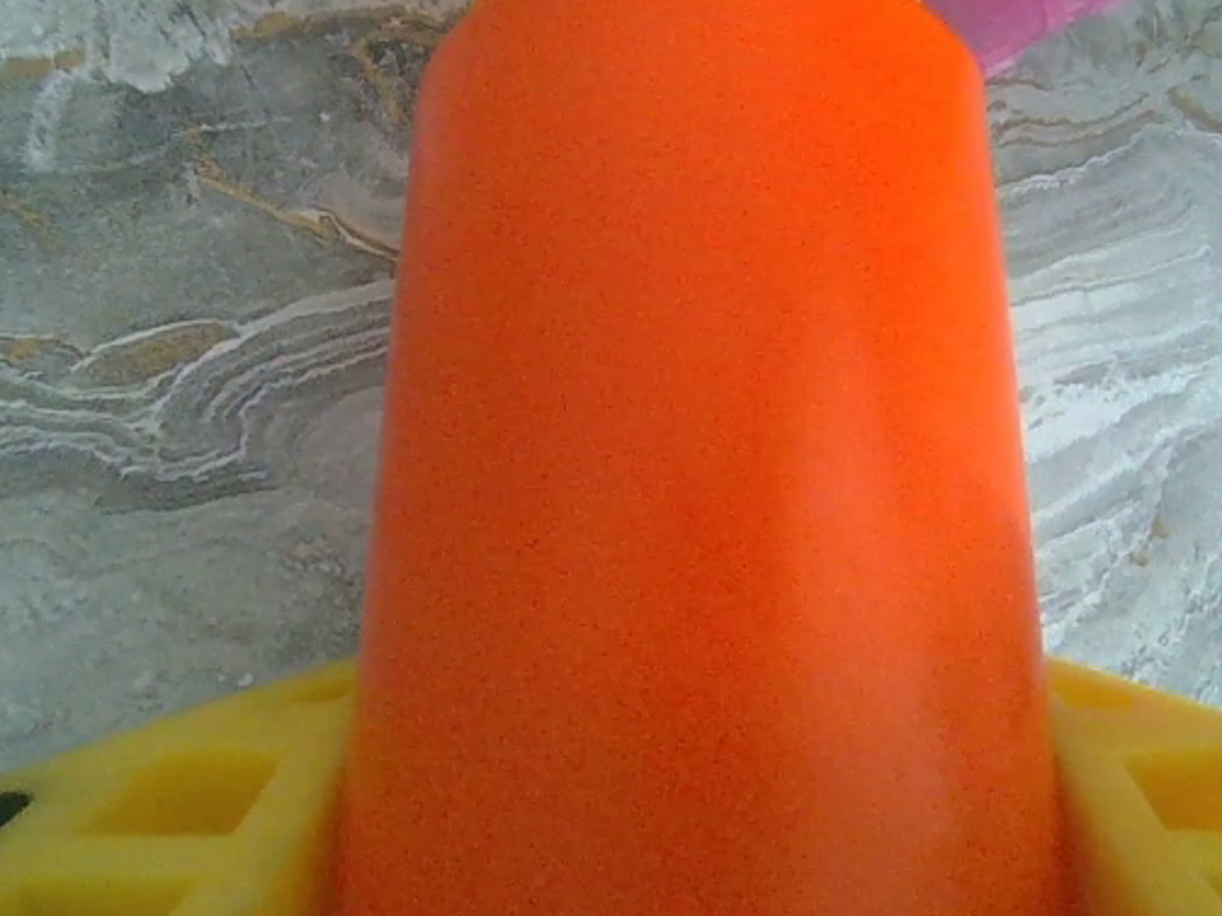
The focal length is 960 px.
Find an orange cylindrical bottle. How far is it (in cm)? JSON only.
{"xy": [700, 394], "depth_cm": 5.8}
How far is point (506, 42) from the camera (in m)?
0.069
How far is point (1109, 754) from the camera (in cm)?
6.4
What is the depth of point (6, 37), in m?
0.109
